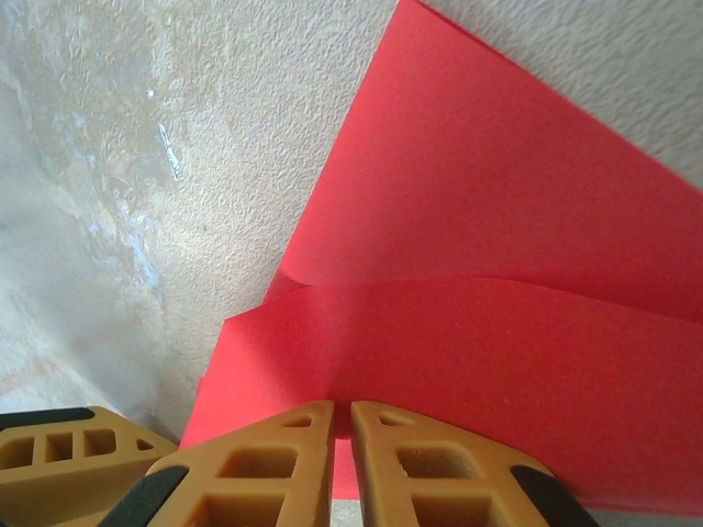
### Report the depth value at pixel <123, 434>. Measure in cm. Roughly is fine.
about 16 centimetres

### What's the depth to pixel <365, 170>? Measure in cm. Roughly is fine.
about 6 centimetres

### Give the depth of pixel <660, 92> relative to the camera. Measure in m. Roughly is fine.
about 0.04 metres

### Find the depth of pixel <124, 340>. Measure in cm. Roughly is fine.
about 15 centimetres

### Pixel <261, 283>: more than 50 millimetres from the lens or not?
yes

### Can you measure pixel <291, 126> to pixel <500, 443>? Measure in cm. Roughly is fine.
about 6 centimetres

